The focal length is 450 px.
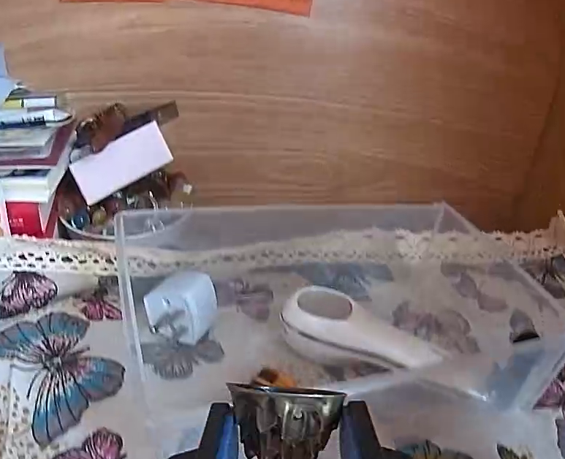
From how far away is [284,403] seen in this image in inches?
4.23

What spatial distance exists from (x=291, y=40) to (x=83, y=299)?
0.271 meters

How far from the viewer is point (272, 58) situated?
378 millimetres

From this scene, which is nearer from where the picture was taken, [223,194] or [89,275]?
[89,275]

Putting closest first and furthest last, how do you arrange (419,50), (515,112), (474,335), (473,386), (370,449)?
(370,449) → (473,386) → (474,335) → (419,50) → (515,112)

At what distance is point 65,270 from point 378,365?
8.62 inches

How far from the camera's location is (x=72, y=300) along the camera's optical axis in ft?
0.929

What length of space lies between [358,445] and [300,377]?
17.9 centimetres

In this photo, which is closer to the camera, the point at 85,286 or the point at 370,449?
the point at 370,449

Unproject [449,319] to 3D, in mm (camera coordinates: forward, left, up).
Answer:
(342, -136, -70)

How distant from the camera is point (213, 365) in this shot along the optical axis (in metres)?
0.262

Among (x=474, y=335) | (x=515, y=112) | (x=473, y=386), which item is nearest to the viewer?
(x=473, y=386)

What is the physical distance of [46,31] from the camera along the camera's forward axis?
1.011 ft

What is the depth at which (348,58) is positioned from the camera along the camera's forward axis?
395 millimetres

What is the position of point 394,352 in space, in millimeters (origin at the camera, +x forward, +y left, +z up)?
(259, -68, -73)

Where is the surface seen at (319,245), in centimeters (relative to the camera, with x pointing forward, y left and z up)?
(37.4, -3.1, -1.3)

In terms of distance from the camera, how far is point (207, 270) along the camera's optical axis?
0.330 metres

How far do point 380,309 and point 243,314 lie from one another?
108 mm

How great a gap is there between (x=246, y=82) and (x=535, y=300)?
29.0 centimetres

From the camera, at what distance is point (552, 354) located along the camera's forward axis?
23.1 centimetres

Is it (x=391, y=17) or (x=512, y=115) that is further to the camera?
(x=512, y=115)

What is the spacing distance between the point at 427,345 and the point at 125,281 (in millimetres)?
185

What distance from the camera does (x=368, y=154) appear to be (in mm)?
452
